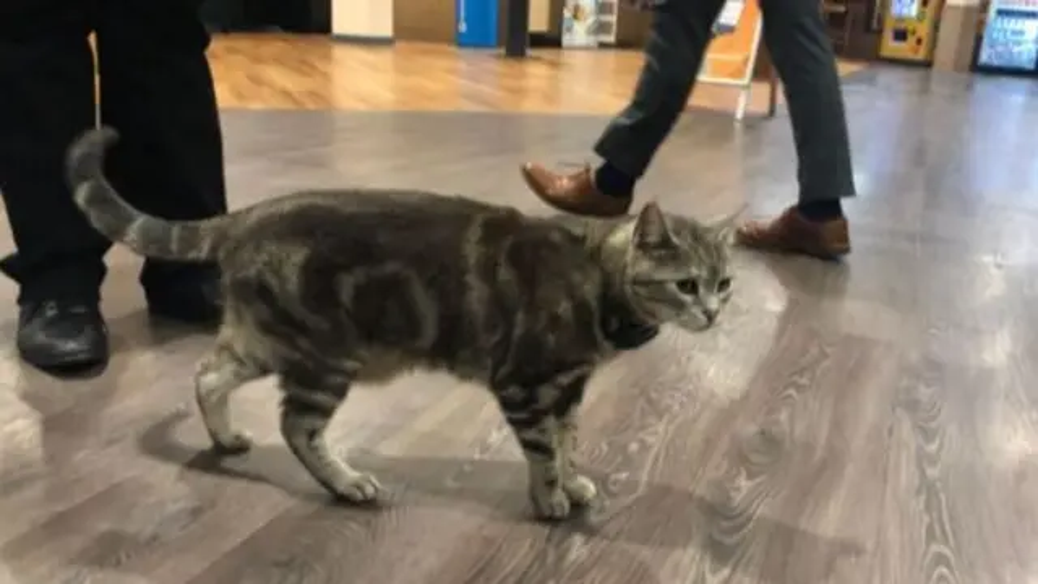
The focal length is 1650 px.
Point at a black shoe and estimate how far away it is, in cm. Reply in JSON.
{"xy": [62, 334], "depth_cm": 226.3}
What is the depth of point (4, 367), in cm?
225.8
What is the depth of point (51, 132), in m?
2.26
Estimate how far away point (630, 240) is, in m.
1.91
